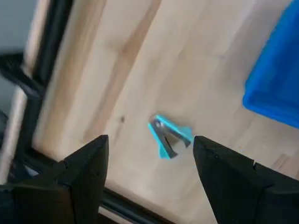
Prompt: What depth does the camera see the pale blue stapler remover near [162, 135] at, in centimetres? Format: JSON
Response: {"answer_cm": 26.6}

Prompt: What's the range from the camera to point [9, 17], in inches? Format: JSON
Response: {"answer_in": 41.1}

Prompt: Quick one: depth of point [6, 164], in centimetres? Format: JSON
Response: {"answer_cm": 30.9}

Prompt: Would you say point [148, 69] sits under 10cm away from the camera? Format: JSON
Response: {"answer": false}

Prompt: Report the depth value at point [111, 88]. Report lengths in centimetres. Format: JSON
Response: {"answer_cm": 25.9}

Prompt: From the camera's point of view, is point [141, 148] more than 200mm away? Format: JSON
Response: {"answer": true}

